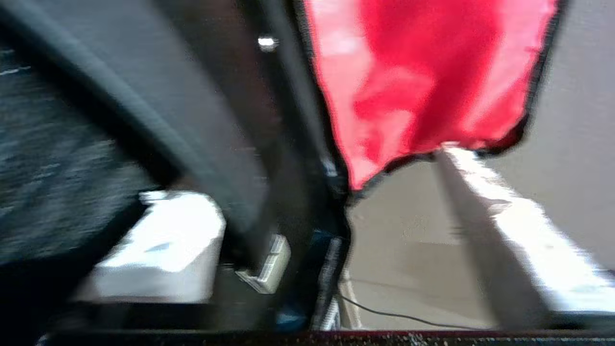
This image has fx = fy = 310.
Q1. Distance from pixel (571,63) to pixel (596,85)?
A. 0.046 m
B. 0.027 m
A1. B

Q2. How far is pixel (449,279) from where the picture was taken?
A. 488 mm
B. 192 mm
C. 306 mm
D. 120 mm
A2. A

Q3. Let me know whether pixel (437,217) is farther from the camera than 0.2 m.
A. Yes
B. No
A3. A

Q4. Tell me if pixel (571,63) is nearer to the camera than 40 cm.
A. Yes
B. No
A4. A

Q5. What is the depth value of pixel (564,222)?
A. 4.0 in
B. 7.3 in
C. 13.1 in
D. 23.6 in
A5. C

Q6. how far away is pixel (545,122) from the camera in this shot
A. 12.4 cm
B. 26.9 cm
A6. B

